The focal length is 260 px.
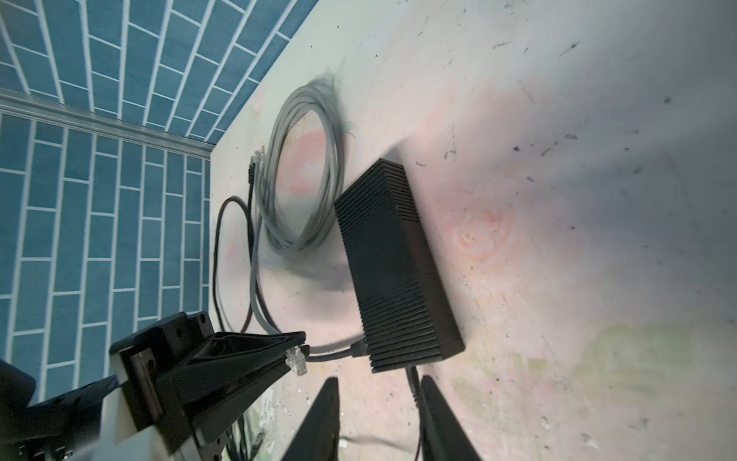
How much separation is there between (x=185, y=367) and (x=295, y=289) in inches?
7.53

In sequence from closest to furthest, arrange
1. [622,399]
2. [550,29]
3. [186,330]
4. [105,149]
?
[622,399], [550,29], [186,330], [105,149]

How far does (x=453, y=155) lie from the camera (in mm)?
186

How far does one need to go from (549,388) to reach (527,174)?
112mm

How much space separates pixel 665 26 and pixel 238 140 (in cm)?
57.9

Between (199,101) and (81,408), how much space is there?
1.922 ft

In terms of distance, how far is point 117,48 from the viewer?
0.418 meters

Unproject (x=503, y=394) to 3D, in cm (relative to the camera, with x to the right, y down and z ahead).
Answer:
(7.7, 8.6, 15.6)

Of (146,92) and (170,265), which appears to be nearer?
(146,92)

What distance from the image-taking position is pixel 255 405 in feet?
1.349

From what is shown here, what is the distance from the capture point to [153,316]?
1.959 ft

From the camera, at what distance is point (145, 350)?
0.143 m

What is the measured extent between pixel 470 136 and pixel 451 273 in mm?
89

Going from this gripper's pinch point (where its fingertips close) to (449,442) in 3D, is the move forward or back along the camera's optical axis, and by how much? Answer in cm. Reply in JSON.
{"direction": "back", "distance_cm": 3.0}

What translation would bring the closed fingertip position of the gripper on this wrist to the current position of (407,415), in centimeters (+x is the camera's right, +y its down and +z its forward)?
(2.6, 7.8, 11.1)

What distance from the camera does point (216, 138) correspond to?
0.685 meters

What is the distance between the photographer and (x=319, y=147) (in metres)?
0.310

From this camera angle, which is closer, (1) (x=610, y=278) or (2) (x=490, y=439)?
(1) (x=610, y=278)

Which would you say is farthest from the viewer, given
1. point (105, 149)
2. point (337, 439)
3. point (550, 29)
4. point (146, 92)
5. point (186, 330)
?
point (105, 149)

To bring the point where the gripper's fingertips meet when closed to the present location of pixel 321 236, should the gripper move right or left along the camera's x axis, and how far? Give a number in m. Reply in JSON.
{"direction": "left", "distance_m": 0.059}

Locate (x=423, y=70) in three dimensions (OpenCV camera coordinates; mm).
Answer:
(39, -128, 207)

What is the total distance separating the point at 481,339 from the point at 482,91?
153 mm

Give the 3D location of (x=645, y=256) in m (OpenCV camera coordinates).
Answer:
(0.122, 0.006, 0.117)

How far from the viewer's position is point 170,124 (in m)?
0.610

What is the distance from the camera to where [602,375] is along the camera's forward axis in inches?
4.91

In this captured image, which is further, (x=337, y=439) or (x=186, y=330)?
(x=186, y=330)

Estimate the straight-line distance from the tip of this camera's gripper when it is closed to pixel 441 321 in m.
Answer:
0.087
